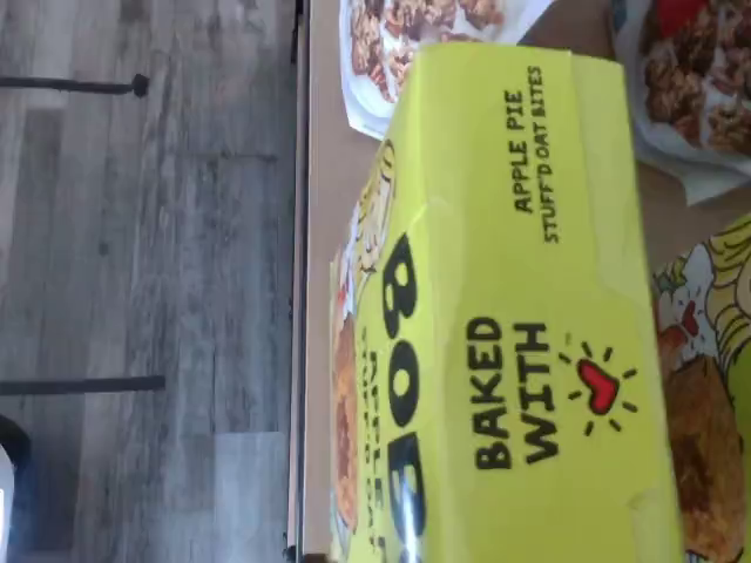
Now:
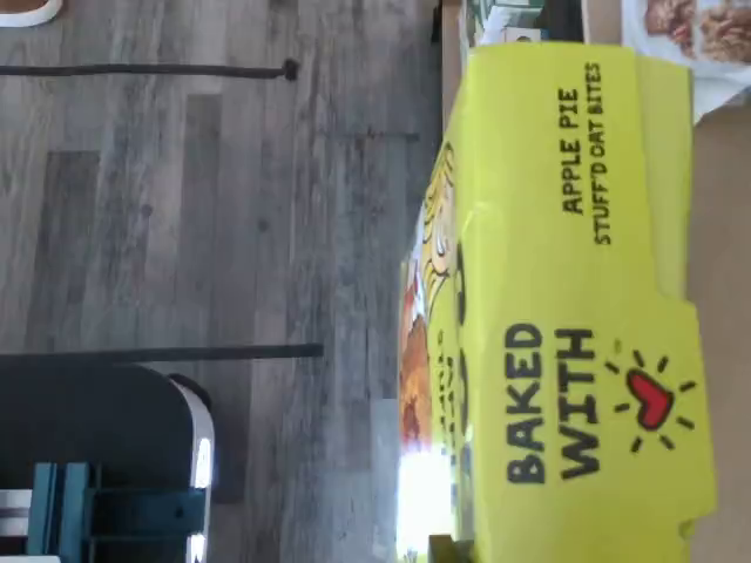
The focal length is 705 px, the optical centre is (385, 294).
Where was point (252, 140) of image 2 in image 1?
[96, 158]
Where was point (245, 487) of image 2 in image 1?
[73, 532]
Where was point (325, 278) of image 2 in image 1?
[171, 305]
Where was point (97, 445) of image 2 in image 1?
out of view
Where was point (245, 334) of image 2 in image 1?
[79, 366]
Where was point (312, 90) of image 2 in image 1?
[163, 108]
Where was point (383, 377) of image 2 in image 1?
[230, 409]
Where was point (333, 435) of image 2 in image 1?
[173, 473]
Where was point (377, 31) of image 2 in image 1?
[234, 49]
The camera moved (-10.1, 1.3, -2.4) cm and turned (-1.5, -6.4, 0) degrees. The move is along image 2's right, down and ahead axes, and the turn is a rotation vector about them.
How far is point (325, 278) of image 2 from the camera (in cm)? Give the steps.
Match in image 1: (171, 305)
Lens distortion: small
Corrected for the turn = (171, 305) rotated by (1.5, 6.4, 0) degrees = (255, 286)
Parallax in x = 255 − 325 = -70 px
Pixels from centre = 255 − 385 = -130 px
Depth = (focal length × move right − pixels from centre × move ahead) ÷ parallax = (705 × (-10.1) − (-130) × (-2.4)) ÷ (-70) = (-7120.5 − 312) ÷ (-70) = -7432.5 ÷ (-70) = 106.2 cm
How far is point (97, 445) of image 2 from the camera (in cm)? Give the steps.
Match in image 1: out of view, so can't triangulate
Depth ≈ 66.0 cm
